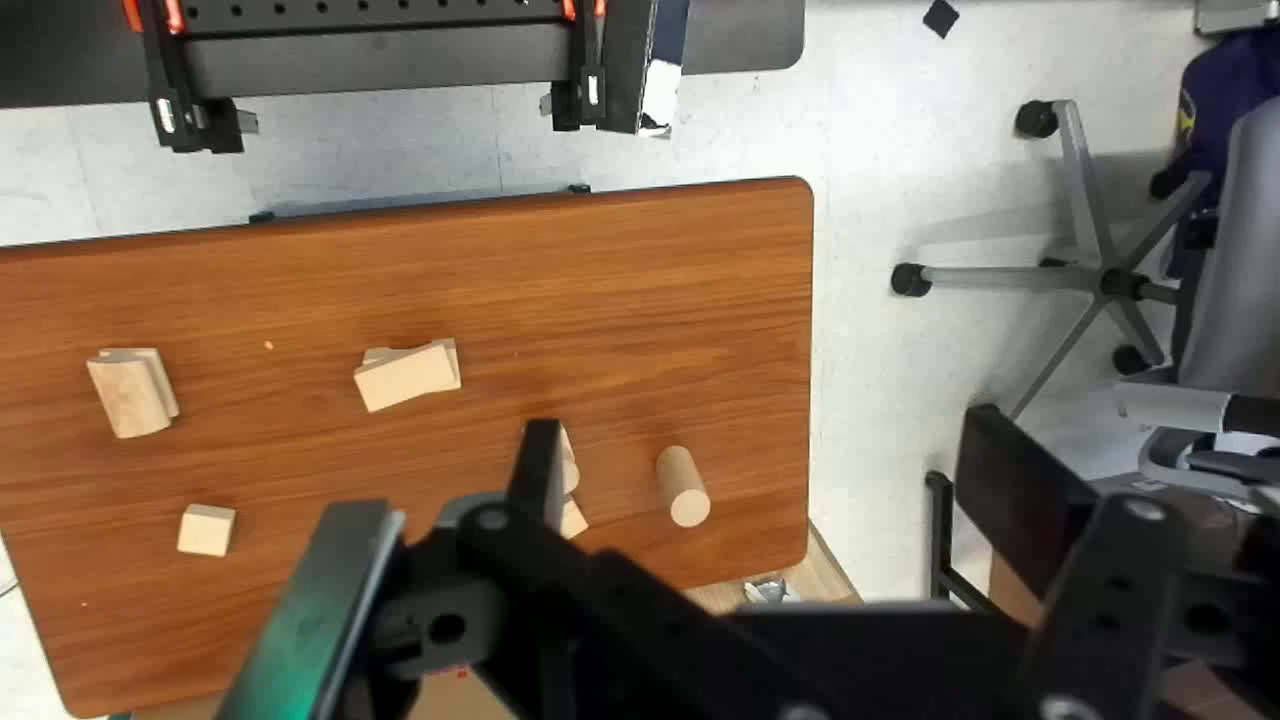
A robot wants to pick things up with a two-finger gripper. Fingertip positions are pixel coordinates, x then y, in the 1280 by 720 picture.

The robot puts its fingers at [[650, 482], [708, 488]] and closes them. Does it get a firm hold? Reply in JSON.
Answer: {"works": true}

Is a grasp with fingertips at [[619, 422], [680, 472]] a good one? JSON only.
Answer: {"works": false, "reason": "finger_hits_object"}

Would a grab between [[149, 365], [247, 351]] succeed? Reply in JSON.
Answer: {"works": false, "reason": "finger_hits_object"}

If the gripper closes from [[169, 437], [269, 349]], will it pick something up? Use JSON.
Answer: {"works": false, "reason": "slips"}

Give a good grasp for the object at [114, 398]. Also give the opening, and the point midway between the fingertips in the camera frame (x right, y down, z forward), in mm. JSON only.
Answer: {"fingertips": [[93, 396], [183, 376]], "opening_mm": 54, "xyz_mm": [-326, 16, 479]}

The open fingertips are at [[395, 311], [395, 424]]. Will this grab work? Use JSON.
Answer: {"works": true}

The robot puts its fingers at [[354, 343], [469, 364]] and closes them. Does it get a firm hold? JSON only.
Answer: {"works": true}

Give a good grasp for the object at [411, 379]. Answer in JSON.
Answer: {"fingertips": [[399, 329], [423, 397]]}

